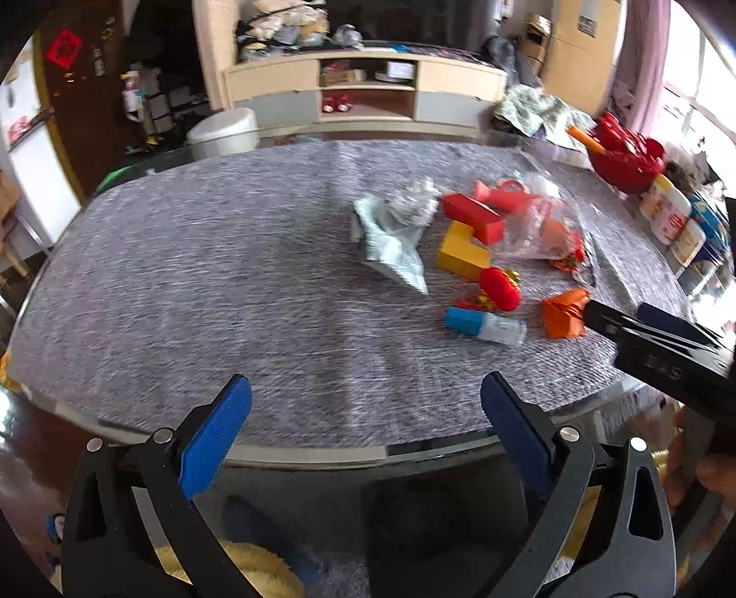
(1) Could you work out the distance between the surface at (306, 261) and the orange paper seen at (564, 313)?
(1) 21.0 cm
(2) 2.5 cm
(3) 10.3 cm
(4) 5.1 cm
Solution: 1
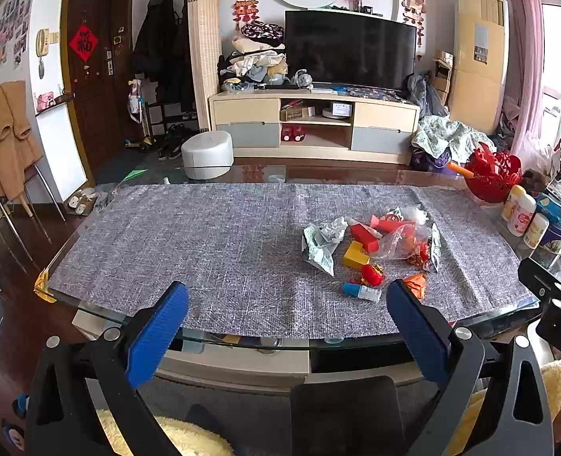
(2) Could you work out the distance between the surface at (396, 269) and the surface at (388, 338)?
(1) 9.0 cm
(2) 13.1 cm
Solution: 2
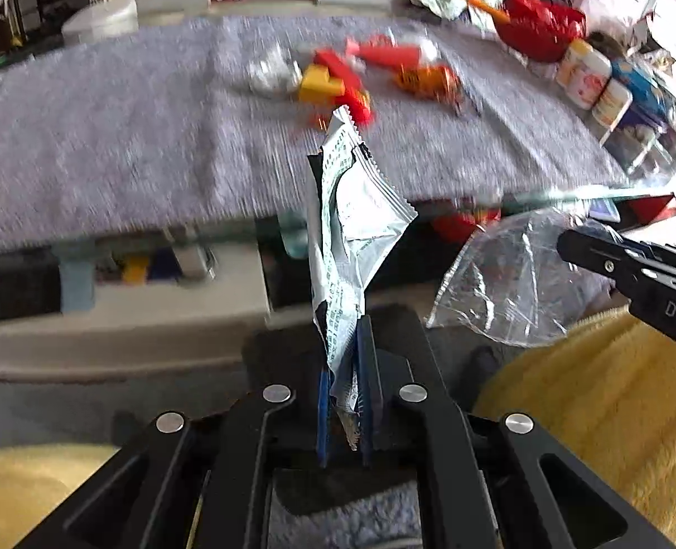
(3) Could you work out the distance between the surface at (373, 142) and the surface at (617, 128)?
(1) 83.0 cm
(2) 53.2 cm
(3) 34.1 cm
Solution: 2
